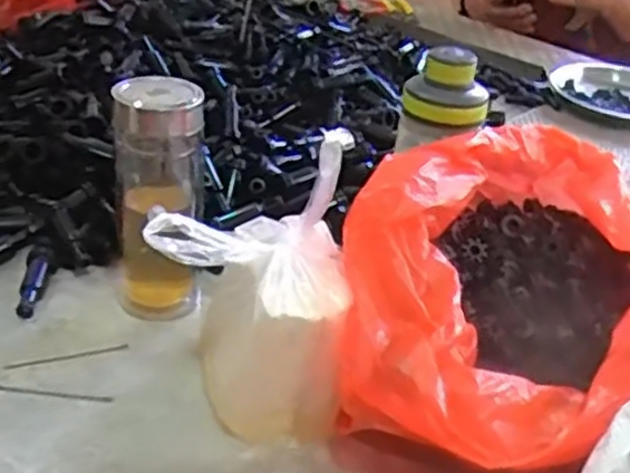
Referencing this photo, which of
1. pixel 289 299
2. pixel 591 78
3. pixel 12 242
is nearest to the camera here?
pixel 289 299

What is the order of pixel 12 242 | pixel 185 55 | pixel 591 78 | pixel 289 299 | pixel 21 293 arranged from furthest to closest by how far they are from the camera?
pixel 591 78 > pixel 185 55 > pixel 12 242 > pixel 21 293 > pixel 289 299

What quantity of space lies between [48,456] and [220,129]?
38.5 cm

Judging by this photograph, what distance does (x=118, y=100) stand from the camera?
546 mm

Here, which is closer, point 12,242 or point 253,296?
point 253,296

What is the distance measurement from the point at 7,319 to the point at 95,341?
7.3 centimetres

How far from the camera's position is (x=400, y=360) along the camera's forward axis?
17.83 inches

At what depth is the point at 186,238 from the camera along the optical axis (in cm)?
47.6

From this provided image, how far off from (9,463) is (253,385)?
0.504 feet

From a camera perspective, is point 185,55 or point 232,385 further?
point 185,55

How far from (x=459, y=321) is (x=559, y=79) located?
2.497 ft

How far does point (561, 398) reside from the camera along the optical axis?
0.468 meters

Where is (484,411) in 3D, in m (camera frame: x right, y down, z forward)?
(0.091, 0.094, 0.436)

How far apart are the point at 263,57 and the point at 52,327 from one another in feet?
1.502

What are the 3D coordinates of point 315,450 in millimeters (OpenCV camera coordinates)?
(0, 137, 520)

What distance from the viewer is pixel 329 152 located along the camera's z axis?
0.487 metres

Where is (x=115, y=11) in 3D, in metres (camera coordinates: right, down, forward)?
(-0.242, -0.273, 0.951)

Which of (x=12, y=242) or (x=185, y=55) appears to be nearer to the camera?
(x=12, y=242)

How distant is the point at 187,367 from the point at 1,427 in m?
0.129

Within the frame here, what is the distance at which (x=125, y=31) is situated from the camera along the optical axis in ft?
2.987

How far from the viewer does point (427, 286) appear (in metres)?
0.497

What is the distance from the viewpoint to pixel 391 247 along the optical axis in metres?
0.496

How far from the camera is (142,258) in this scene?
66.6 cm
